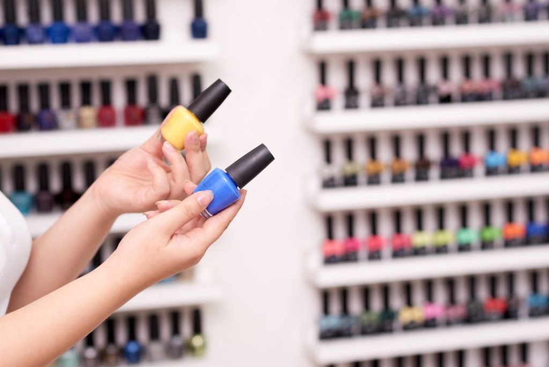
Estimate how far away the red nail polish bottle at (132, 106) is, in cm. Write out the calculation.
Edges: (133, 79), (133, 125)
Actual span ~ 8.1 cm
Apparent span = 125 - 79 = 46 px
Focal length ~ 1360 px
Depth = focal length * actual span / apparent span = 1360 * 8.1 / 46 = 239.5 cm
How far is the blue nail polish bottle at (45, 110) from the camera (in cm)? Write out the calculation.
Edges: (39, 84), (50, 130)
Actual span ~ 8.1 cm
Apparent span = sqrt((50 - 39)**2 + (130 - 84)**2) = 47 px
Depth = focal length * actual span / apparent span = 1360 * 8.1 / 47 = 234.4 cm
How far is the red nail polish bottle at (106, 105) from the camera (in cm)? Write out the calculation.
Edges: (106, 80), (106, 127)
Actual span ~ 8.1 cm
Apparent span = 127 - 80 = 47 px
Depth = focal length * actual span / apparent span = 1360 * 8.1 / 47 = 234.4 cm
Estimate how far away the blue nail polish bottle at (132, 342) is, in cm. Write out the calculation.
Edges: (134, 316), (130, 363)
Actual span ~ 8.3 cm
Apparent span = sqrt((134 - 130)**2 + (363 - 316)**2) = 47 px
Depth = focal length * actual span / apparent span = 1360 * 8.3 / 47 = 240.2 cm
